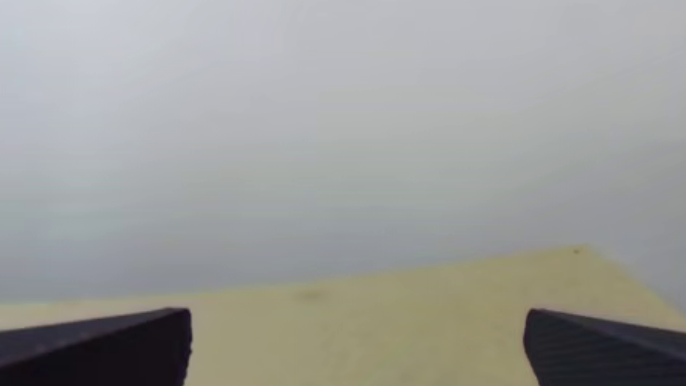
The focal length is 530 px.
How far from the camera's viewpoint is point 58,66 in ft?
1.976

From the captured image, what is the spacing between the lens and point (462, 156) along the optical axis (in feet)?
2.062

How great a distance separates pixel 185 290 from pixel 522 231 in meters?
0.445

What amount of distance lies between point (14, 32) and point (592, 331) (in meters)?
0.749

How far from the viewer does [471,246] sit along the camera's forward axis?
651 mm

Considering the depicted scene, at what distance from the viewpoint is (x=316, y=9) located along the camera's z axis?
0.592 meters

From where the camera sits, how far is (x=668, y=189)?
64.1 centimetres

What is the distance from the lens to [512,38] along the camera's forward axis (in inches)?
23.63

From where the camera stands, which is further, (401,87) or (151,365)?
(401,87)

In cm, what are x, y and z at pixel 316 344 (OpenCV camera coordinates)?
(-2.3, 12.6, 42.4)

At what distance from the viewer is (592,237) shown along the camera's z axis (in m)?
0.652

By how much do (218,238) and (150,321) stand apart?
57.6cm

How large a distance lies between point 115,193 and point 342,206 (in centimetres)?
29.6

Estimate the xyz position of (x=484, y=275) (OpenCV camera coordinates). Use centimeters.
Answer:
(14.3, 8.4, 51.6)

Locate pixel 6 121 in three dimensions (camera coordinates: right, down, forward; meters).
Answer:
(-0.469, -0.098, 0.616)

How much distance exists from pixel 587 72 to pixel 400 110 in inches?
9.91

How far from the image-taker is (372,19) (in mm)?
595

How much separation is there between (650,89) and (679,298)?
1.074 feet

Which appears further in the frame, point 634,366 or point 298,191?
point 298,191

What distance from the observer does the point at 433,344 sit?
39.8 centimetres
